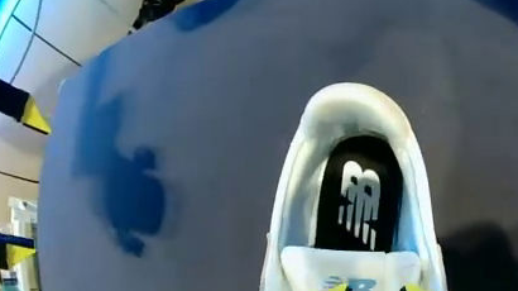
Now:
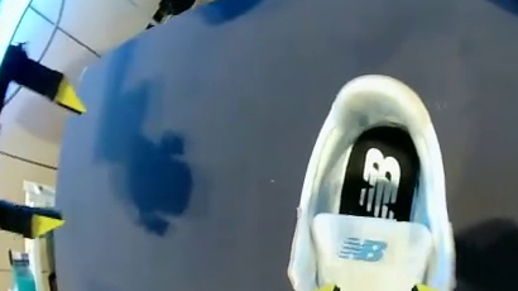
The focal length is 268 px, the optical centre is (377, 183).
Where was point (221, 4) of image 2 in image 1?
[198, 9]
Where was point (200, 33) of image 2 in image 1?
[175, 40]
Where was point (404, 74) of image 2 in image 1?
[383, 78]
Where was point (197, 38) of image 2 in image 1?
[171, 45]
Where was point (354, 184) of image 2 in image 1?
[331, 200]
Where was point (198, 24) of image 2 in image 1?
[174, 31]
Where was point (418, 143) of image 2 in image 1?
[399, 154]
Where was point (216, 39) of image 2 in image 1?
[190, 46]
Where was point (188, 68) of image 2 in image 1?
[162, 78]
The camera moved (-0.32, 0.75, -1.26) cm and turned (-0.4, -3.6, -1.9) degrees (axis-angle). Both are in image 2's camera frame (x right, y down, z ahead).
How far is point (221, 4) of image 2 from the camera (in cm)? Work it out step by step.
Match in image 1: (198, 9)
Lens distortion: too large to triangulate
Estimated depth ~ 30.4 cm
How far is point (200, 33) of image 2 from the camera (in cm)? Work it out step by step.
Match in image 1: (175, 40)
Lens distortion: too large to triangulate
Estimated depth ~ 29.7 cm
